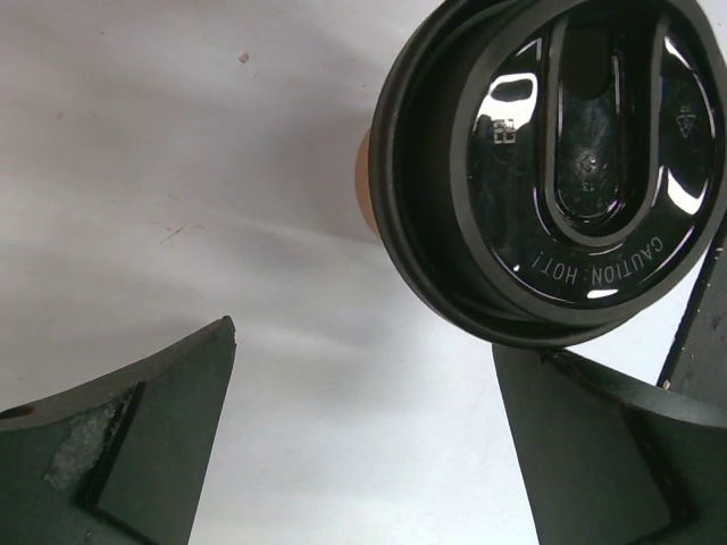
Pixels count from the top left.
How far off is pixel (409, 450) from whoever took this picture? Tell me briefly.
Close to 21.1 centimeters.

Determine the distance from pixel (652, 354) to pixel (125, 401). Tell me briefly.
25.0 centimeters or so.

What's the spatial distance between pixel (156, 219) and pixel (68, 256)? Tell me briefly.
About 3.4 centimeters apart.

Pixel (68, 256) — depth? Tell me briefly.
I'd say 16.4 centimeters.

